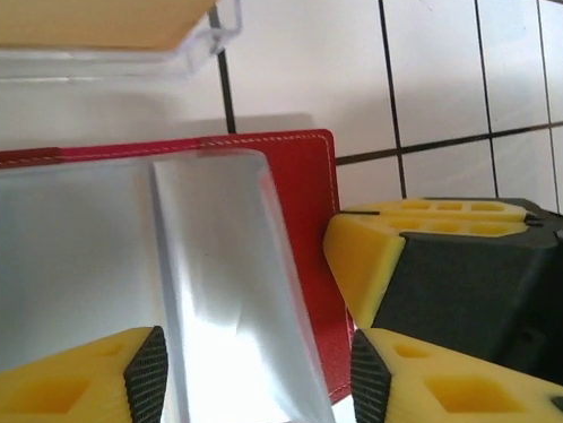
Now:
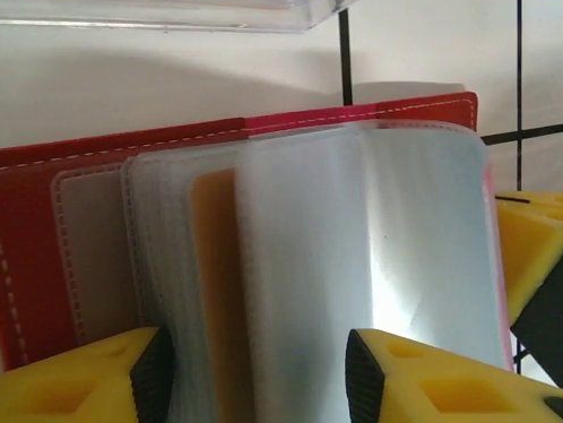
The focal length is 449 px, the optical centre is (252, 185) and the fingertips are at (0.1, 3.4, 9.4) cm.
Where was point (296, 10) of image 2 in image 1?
[176, 61]
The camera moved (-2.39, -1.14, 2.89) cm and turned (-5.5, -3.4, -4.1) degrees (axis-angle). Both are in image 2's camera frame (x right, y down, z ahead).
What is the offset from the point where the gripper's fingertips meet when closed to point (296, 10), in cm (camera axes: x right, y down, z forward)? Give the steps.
In image 1: (176, 61)
Lens distortion: small
Without the rotation = (176, 61) rotated by (5.5, 3.4, 4.1) degrees = (212, 10)
Parallax in x = 212 - 296 = -84 px
Pixels from centre = 212 - 252 = -40 px
Depth = (focal length * move right - pixels from centre * move ahead) / parallax = (449 * (-2.39) - (-40) * 2.89) / (-84) = (-1073.11 - (-115.6)) / (-84) = -957.51 / (-84) = 11.4 cm
Right of the camera = (x - centre x) * depth / focal length = (296 - 252) * 11.4 / 449 = 1.1 cm
Down from the camera = (y - centre y) * depth / focal length = (10 - 185) * 11.4 / 449 = -4.4 cm
Offset = (right, down, depth) - fingertips = (1.1, -4.4, 11.4) - (0.1, 3.4, 9.4) = (1.0, -7.8, 2.0) cm
Would the fingertips close on that exact spot? no
